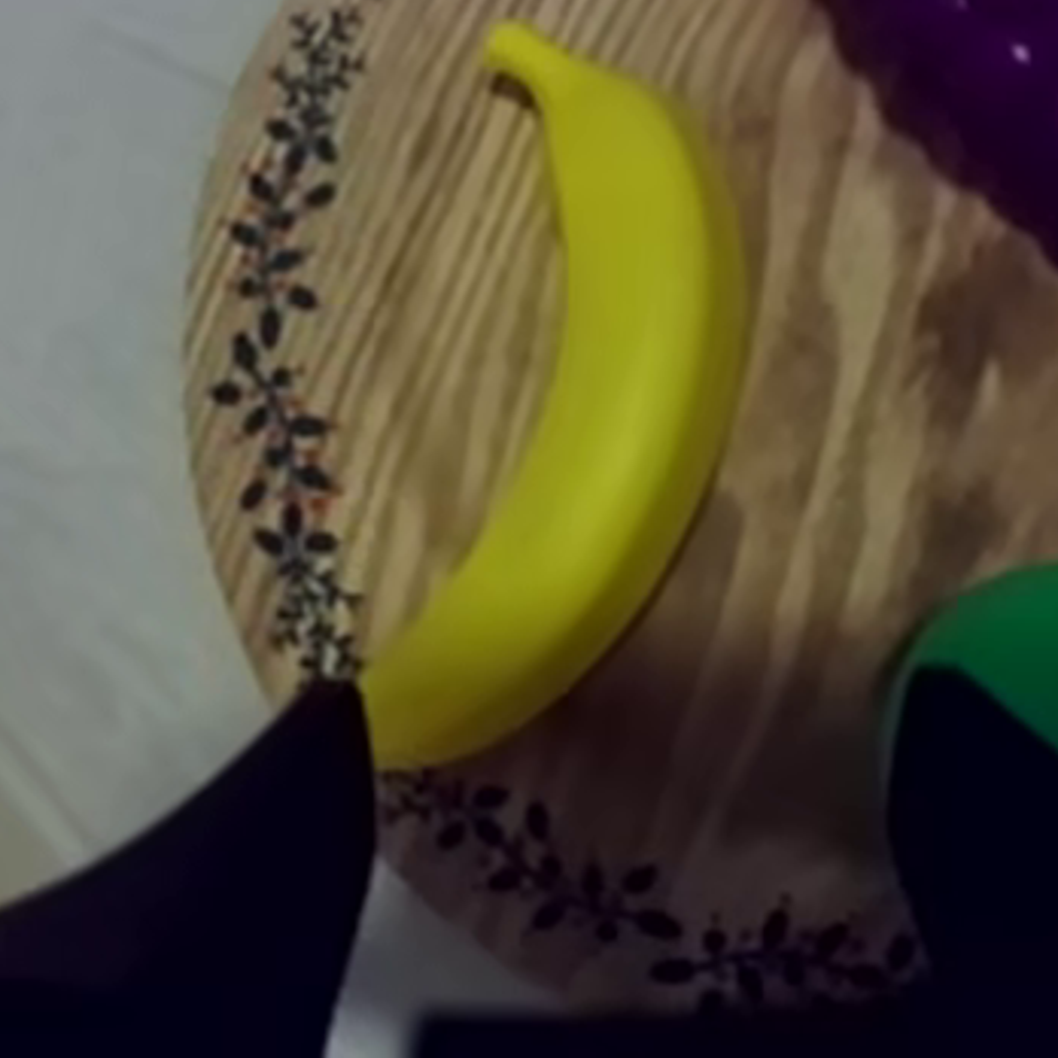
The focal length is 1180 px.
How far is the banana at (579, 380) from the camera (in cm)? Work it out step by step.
Actual span ≈ 13.2 cm
Endpoints: (510, 734), (639, 80)
Apparent span = √((639 - 510)² + (734 - 80)²) = 667 px
Distance = focal length × actual span / apparent span = 1180 × 13.2 / 667 = 23.4 cm
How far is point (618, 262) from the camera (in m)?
0.216
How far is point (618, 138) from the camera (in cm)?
22.1
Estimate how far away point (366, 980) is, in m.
0.255
